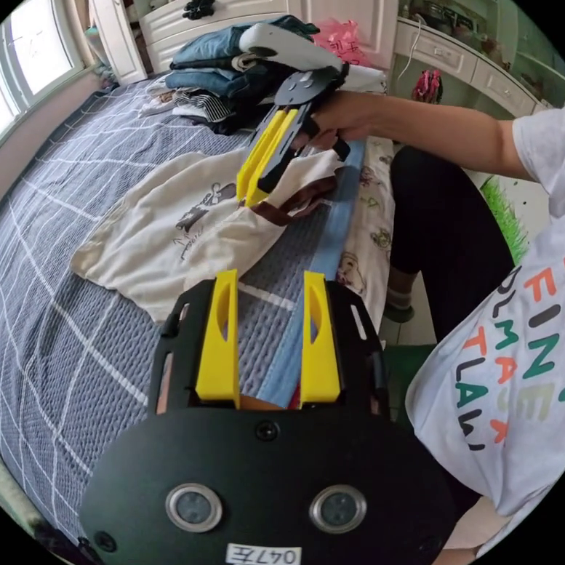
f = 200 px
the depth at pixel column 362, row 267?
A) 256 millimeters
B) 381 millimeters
A) 256 millimeters

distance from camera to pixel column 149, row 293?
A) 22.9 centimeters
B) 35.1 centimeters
A) 22.9 centimeters

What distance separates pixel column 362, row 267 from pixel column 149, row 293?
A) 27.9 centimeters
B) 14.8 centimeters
A) 27.9 centimeters

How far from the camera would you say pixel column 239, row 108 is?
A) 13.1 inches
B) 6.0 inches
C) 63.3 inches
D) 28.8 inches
A) 13.1 inches

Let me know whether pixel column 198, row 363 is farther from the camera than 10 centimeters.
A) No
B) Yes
A) No

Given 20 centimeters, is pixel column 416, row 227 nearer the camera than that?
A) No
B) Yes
A) No

